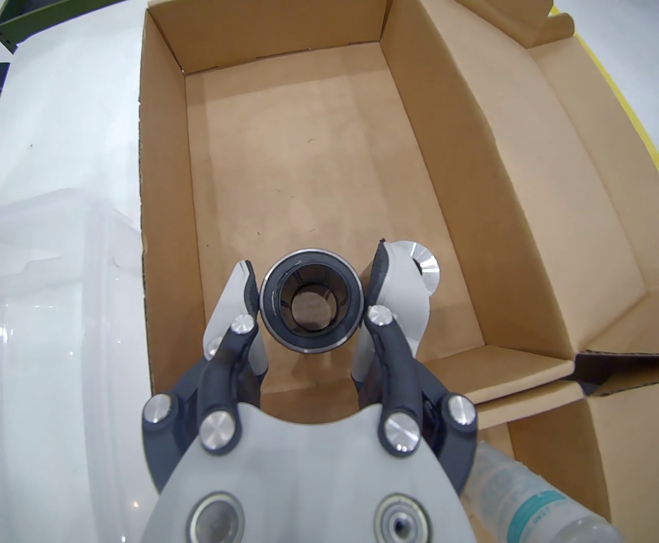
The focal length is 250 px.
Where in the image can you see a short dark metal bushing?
[312,255]

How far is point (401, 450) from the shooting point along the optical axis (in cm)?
5.2

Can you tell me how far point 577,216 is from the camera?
15.3 centimetres

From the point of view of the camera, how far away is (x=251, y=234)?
20.1 centimetres

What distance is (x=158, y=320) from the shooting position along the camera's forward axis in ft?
0.428

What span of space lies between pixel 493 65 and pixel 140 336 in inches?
13.93

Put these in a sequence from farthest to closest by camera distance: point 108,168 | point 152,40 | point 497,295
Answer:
point 108,168 > point 152,40 > point 497,295

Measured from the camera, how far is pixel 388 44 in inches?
8.89

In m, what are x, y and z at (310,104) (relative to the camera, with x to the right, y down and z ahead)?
(-0.009, -0.150, 0.227)

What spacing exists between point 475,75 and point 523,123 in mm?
48

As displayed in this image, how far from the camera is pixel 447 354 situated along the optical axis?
17.7 cm

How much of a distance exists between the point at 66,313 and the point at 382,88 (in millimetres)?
344

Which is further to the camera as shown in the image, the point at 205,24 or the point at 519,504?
the point at 205,24

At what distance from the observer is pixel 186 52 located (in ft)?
0.708

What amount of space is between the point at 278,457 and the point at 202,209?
7.80 inches

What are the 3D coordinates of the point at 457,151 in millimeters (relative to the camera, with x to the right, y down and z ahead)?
(99, -80, 170)

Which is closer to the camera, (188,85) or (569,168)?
(569,168)

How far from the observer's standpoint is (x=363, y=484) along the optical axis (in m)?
0.049

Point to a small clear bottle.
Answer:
[520,493]
